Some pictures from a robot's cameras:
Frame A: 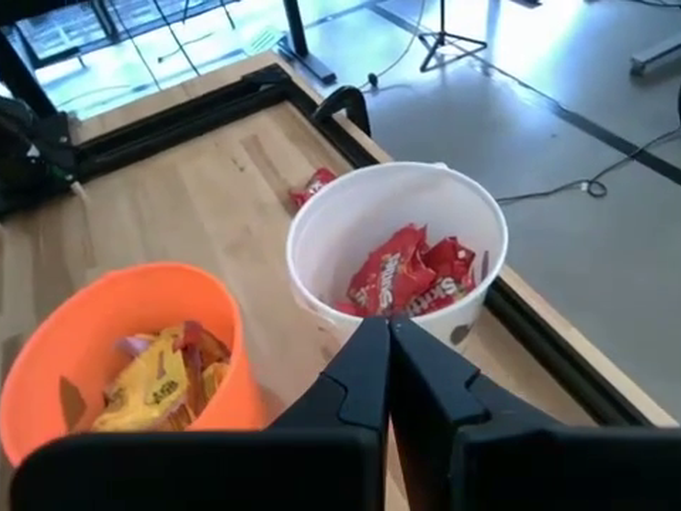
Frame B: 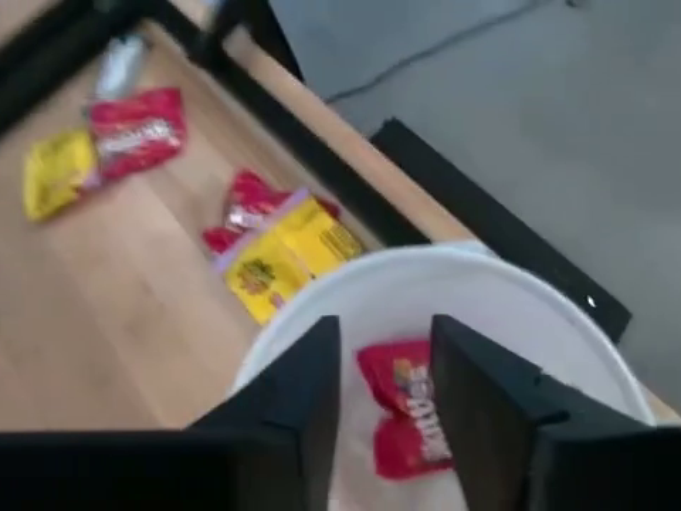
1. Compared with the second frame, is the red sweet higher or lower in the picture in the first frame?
lower
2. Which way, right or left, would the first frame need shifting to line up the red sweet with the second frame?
left
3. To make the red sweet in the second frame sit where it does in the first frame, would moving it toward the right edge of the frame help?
yes
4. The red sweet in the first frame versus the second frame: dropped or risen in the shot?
dropped
